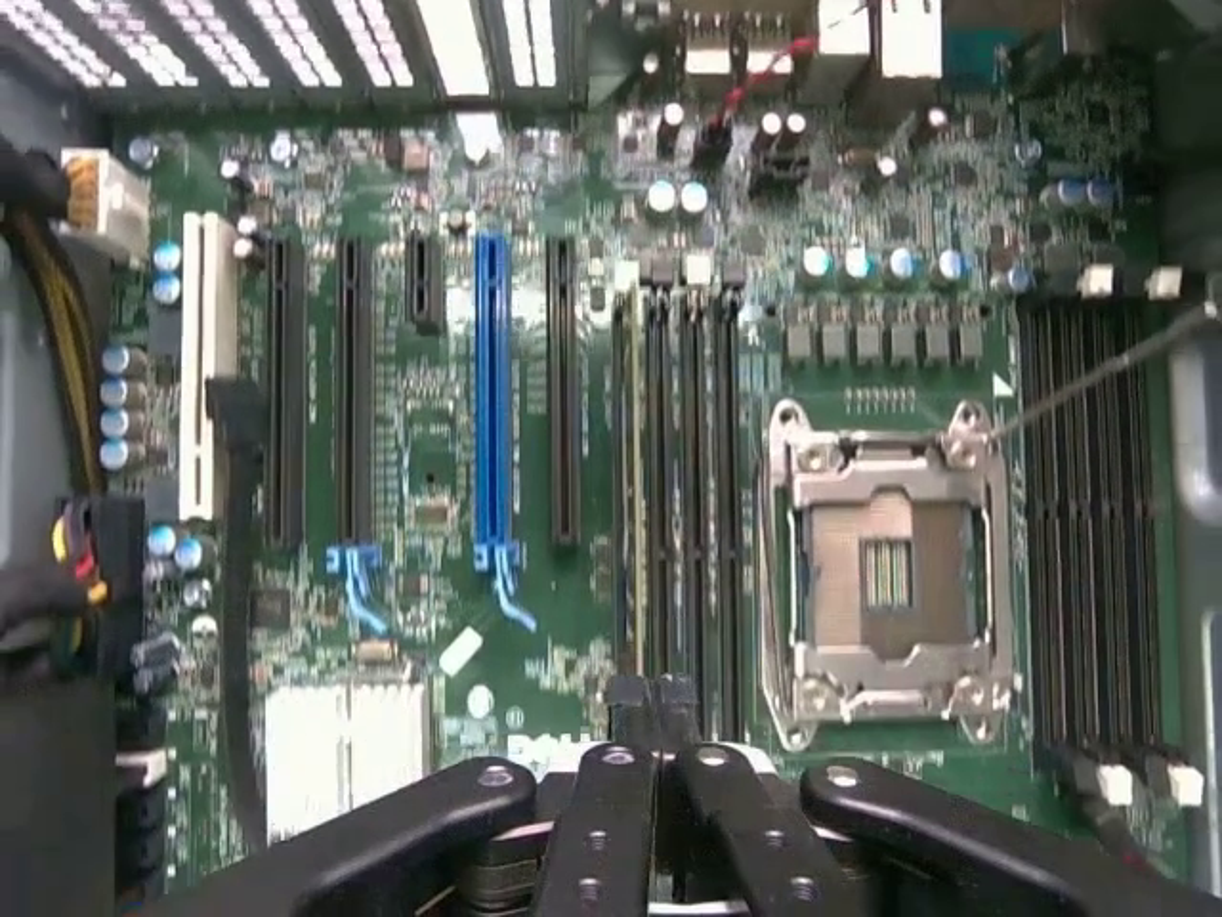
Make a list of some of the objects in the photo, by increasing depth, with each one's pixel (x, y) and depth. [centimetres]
1. white expansion slot: [209, 266]; 21.0 cm
2. cylindrical capacitor: [193, 554]; 21.2 cm
3. cylindrical capacitor: [117, 455]; 21.3 cm
4. cylindrical capacitor: [115, 423]; 21.4 cm
5. cylindrical capacitor: [113, 392]; 21.4 cm
6. cylindrical capacitor: [119, 360]; 21.5 cm
7. cylindrical capacitor: [167, 291]; 21.5 cm
8. cylindrical capacitor: [167, 256]; 21.5 cm
9. black expansion slot: [424, 272]; 21.8 cm
10. blue expansion slot: [493, 279]; 21.9 cm
11. cylindrical capacitor: [673, 115]; 21.9 cm
12. black expansion slot: [285, 339]; 21.9 cm
13. black expansion slot: [354, 392]; 22.0 cm
14. cylindrical capacitor: [770, 130]; 22.0 cm
15. cylindrical capacitor: [694, 195]; 22.2 cm
16. cylindrical capacitor: [661, 199]; 22.2 cm
17. black expansion slot: [562, 342]; 22.3 cm
18. silver CPU socket: [884, 583]; 22.3 cm
19. black memory slot: [694, 459]; 22.4 cm
20. black memory slot: [726, 426]; 22.4 cm

